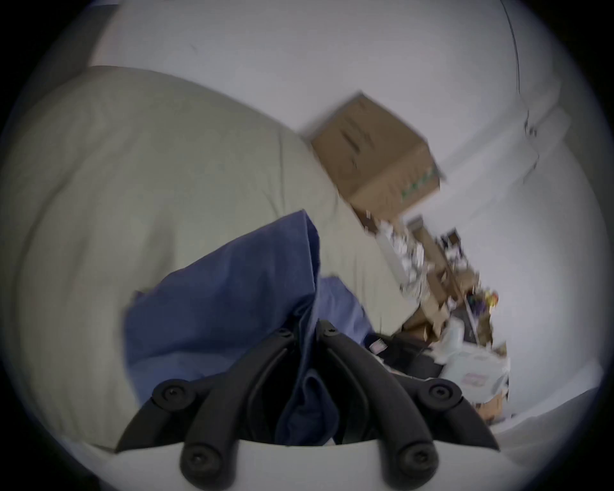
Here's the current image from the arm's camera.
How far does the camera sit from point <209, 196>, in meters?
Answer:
Approx. 0.301 m.
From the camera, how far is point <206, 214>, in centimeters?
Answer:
Approx. 27.6 cm.
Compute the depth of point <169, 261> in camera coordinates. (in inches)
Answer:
Approx. 7.7 in.
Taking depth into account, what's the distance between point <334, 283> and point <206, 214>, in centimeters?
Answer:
Approx. 30.9 cm.
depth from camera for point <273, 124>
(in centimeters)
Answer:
Approx. 78.1 cm.
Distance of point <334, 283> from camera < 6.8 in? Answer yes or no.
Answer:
No.
